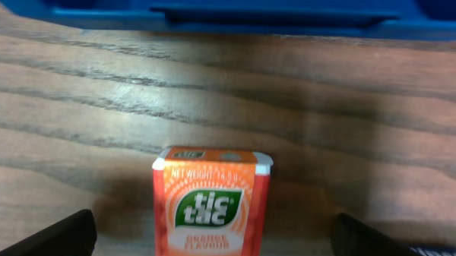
Question: The distance from the gripper fingertips to the orange mint box at 211,209 is what?
Answer: roughly 0.021 m

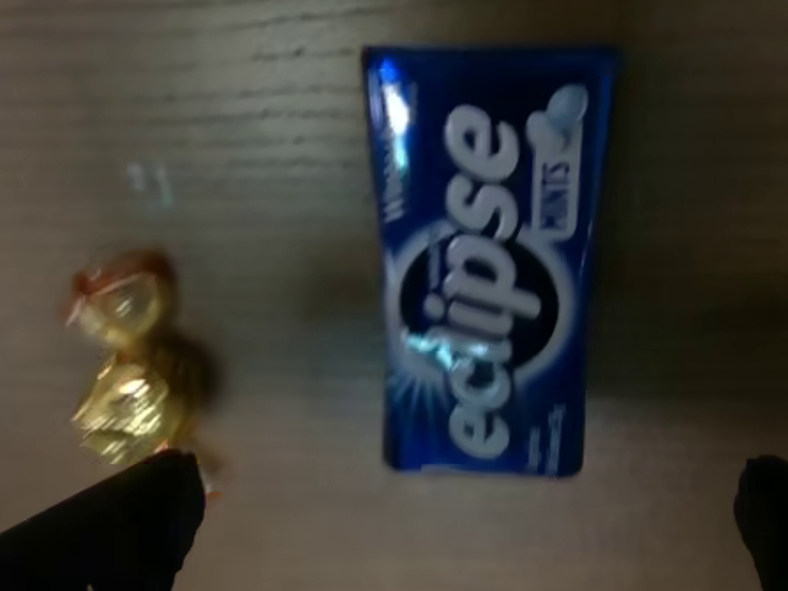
Question: The distance from the gripper fingertips to the blue mint packet at 487,256 is what?
Answer: roughly 0.036 m

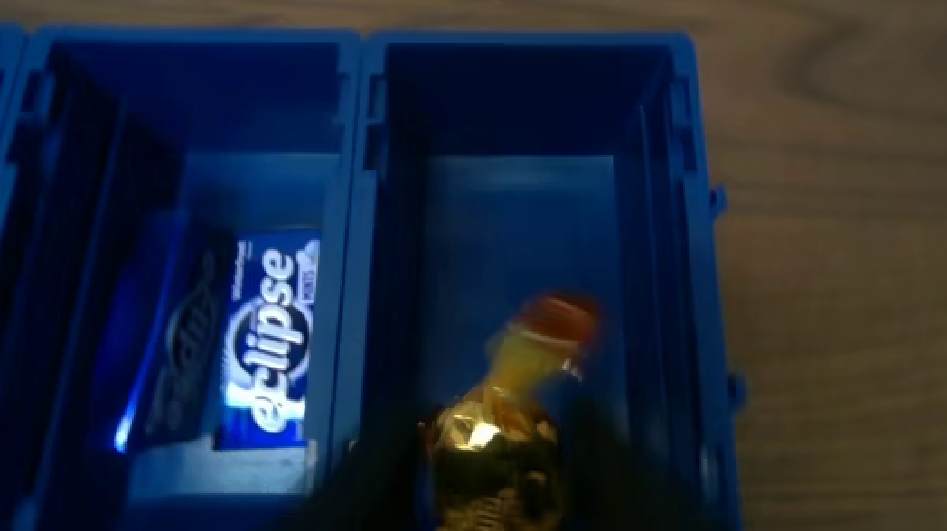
Question: The distance from the gripper fingertips to the gold-wrapped candy at 496,434 is what?
Answer: roughly 0.015 m

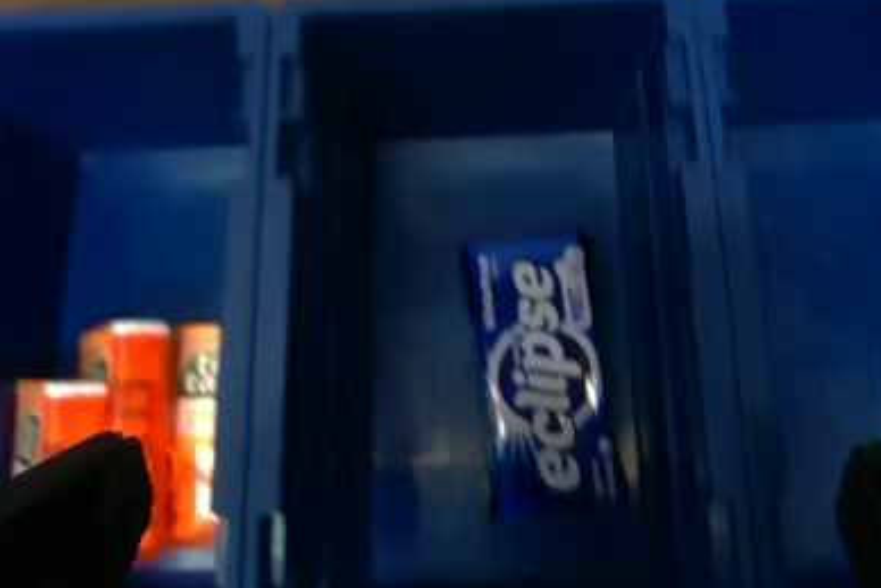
Question: The distance from the gripper fingertips to the orange candies at 141,412 is what?
Answer: roughly 0.141 m

